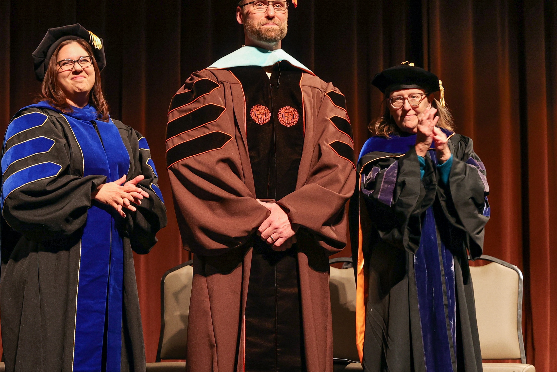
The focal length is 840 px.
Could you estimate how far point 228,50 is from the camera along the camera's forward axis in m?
6.51

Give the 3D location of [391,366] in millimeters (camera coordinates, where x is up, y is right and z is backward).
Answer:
(-671, 422, -3145)

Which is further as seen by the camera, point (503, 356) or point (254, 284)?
point (503, 356)

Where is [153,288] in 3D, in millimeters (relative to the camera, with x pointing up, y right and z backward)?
(-744, -912, -6107)

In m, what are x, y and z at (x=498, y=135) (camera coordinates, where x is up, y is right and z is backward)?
(0.40, 1.76, -6.85)

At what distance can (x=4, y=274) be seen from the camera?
3199mm

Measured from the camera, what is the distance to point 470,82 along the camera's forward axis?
6812 millimetres

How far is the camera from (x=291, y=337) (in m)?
3.08

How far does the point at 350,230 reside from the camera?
3.69 metres

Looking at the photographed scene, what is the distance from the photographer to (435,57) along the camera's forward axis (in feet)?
22.1

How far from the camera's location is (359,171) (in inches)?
134

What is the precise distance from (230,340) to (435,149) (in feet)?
3.52

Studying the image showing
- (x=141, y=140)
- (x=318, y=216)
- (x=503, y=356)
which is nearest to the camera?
(x=318, y=216)

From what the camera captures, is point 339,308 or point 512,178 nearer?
point 339,308

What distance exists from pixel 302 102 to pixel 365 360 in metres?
1.01

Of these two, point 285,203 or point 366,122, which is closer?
point 285,203

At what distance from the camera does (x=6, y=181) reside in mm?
3145

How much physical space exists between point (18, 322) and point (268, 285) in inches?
37.3

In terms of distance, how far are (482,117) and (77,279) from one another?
14.8ft

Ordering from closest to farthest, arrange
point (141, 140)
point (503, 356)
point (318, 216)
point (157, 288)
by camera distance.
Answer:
point (318, 216) → point (141, 140) → point (503, 356) → point (157, 288)

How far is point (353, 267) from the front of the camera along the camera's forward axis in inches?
150

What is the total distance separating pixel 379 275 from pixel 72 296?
1176 millimetres

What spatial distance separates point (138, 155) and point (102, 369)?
0.89 m
